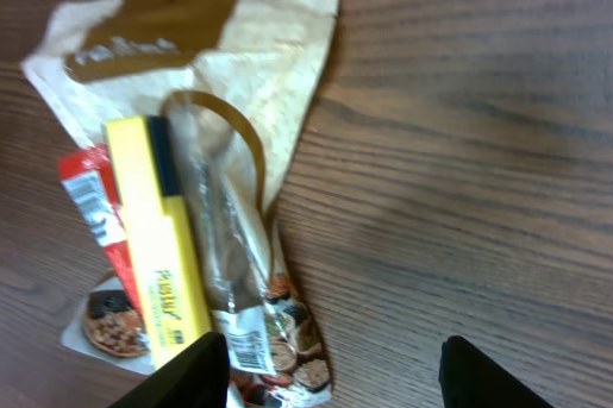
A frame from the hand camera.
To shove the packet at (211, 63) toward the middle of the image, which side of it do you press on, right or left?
Left.

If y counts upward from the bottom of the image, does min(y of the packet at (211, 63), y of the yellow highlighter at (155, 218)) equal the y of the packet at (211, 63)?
No.

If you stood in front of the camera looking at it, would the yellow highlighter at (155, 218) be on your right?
Yes.

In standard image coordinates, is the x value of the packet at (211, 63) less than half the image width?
Yes.

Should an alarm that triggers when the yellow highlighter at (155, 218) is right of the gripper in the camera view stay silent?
Yes.

